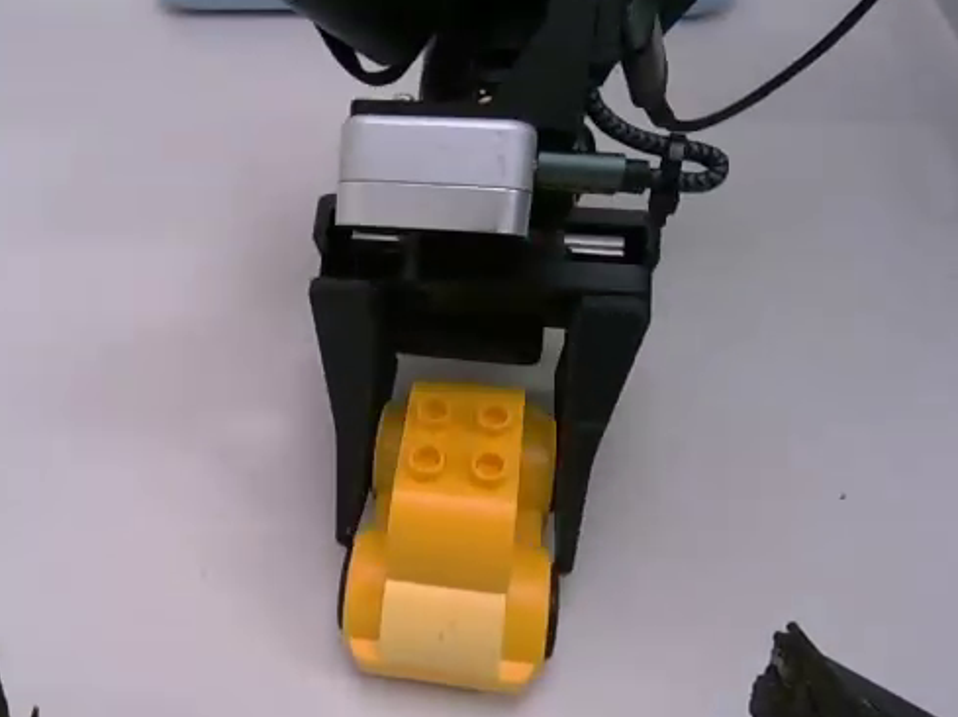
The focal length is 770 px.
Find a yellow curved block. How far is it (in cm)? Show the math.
Position in the image: (451, 576)
Endpoints: (438, 682), (471, 386)
Span in the image = √((471 − 438)² + (682 − 386)²) = 298 px
Physical span ≈ 8.3 cm
Depth = focal length × physical span / span in the image = 770 × 8.3 / 298 = 21.4 cm
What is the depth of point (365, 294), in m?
0.217
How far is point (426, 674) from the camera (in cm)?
21.1
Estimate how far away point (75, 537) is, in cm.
26.3
